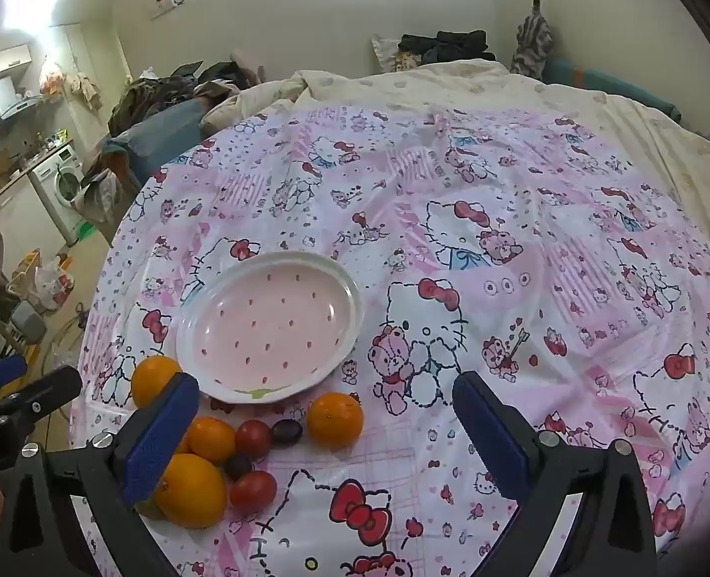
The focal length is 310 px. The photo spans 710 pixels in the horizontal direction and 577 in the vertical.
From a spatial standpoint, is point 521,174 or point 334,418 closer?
point 334,418

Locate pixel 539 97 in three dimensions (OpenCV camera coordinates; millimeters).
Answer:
(642, -636, 749)

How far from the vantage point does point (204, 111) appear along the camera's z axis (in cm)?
73.6

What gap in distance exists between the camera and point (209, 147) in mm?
547

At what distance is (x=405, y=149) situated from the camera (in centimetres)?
52.7

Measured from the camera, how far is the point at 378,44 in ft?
3.90

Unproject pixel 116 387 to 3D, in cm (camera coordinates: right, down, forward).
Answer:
(-25.3, 10.8, 24.3)

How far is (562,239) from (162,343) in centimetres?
49.4

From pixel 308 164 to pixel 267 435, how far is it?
459 millimetres

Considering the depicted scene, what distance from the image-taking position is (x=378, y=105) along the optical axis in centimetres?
76.8

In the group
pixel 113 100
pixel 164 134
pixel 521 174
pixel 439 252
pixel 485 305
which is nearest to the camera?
pixel 485 305

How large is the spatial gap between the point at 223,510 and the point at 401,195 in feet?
1.47

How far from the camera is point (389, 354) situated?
26.0cm

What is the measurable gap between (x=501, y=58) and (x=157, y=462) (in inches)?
69.03

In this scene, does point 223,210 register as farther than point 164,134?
No

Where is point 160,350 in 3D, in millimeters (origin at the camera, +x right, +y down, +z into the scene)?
(-216, 71, 289)

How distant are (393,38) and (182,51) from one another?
1095 mm

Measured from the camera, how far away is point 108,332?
0.33 m

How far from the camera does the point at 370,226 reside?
41.2 centimetres

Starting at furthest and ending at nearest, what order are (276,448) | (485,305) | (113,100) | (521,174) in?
(113,100) → (521,174) → (485,305) → (276,448)

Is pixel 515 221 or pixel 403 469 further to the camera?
pixel 515 221

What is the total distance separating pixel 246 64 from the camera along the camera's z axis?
41.15 inches

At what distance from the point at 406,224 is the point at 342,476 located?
306 mm
